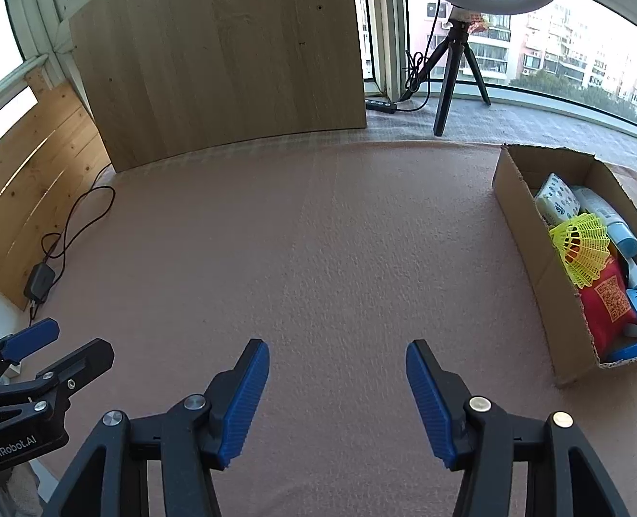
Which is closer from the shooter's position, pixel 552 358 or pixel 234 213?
pixel 552 358

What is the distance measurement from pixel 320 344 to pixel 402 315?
7.5cm

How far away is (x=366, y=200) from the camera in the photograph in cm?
33.5

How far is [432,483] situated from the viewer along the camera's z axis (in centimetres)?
15.9

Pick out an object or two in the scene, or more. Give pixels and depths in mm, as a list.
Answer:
- box (534, 243): 221 mm

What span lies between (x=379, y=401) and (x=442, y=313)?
0.10 metres

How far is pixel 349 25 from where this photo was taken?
0.32 m

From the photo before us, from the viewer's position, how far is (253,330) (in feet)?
0.86

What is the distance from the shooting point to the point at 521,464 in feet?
0.48

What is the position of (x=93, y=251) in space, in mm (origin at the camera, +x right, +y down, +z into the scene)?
(-376, -16, 389)

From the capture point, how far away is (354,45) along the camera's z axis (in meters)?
0.34

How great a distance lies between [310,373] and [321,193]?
0.704 ft

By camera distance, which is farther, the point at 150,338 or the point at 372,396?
the point at 150,338

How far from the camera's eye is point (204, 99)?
1.386 feet

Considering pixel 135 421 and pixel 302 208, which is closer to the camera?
pixel 135 421

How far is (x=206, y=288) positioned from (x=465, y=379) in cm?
26.6

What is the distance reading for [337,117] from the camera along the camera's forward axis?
42.9 centimetres

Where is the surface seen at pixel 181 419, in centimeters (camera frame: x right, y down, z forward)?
(-3.8, 4.3, 6.5)
